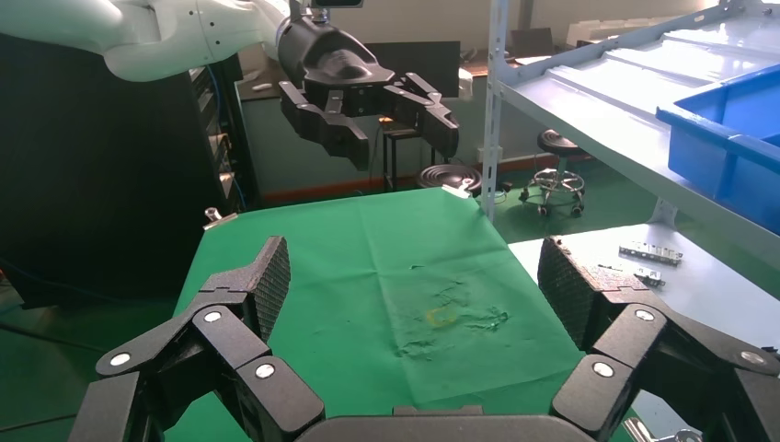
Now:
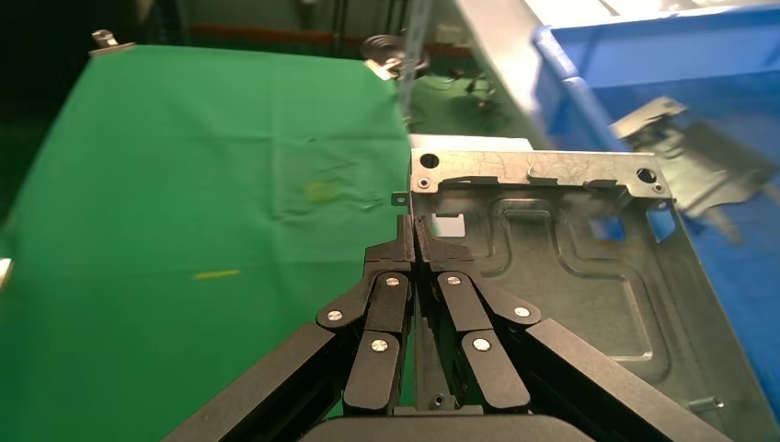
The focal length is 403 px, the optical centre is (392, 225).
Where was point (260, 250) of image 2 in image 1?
[396, 391]
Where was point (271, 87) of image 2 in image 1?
[362, 225]
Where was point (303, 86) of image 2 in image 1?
[391, 219]
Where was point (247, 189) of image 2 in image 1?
[366, 326]
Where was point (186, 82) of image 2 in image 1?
[286, 236]
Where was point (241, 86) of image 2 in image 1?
[335, 230]
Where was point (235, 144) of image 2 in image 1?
[343, 284]
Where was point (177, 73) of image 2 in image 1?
[277, 229]
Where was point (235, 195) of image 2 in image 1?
[355, 335]
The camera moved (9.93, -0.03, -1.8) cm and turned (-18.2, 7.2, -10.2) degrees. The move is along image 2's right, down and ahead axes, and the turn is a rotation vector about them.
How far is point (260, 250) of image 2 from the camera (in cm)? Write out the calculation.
Match in image 1: (396, 391)
Lens distortion: small
Without the rotation = (396, 391) rotated by (18.2, -7.2, 10.2) degrees = (330, 250)
Parallax in x = 330 - 260 = 70 px
Pixels from centre = 330 - 392 = -62 px
Depth = (focal length * move right - pixels from centre * move ahead) / parallax = (403 * 9.93 - (-62) * (-1.8)) / 70 = (4001.79 - 111.6) / 70 = 3890.19 / 70 = 55.6 cm
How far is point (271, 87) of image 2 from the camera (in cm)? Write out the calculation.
Match in image 1: (362, 225)
Lens distortion: small
Without the rotation = (362, 225) rotated by (18.2, -7.2, 10.2) degrees = (320, 81)
Parallax in x = 320 - 271 = 49 px
Pixels from centre = 320 - 392 = -72 px
Depth = (focal length * move right - pixels from centre * move ahead) / parallax = (403 * 9.93 - (-72) * (-1.8)) / 49 = (4001.79 - 129.6) / 49 = 3872.19 / 49 = 79.0 cm
